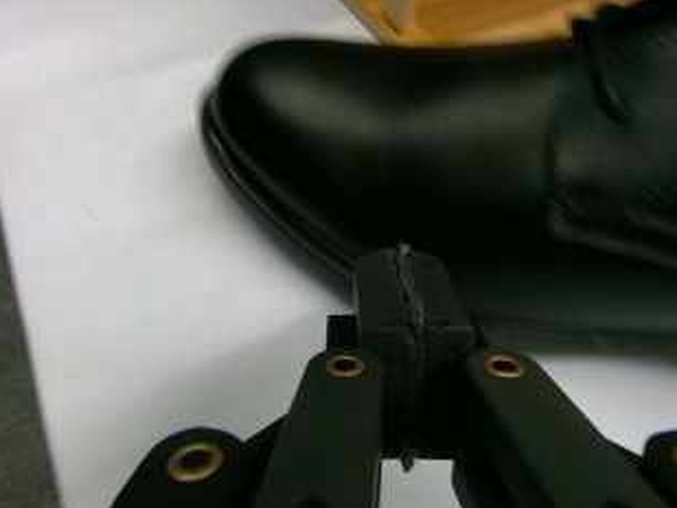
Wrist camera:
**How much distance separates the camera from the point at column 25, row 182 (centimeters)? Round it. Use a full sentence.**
The estimated depth of the point at column 25, row 182 from the camera is 21 centimeters.

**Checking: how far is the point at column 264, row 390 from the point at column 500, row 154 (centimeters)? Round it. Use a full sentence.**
The estimated distance from the point at column 500, row 154 to the point at column 264, row 390 is 11 centimeters.

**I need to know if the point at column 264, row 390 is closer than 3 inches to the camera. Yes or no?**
No

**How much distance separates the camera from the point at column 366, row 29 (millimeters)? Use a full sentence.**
The depth of the point at column 366, row 29 is 269 millimeters.

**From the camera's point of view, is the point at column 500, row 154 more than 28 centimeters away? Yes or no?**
No

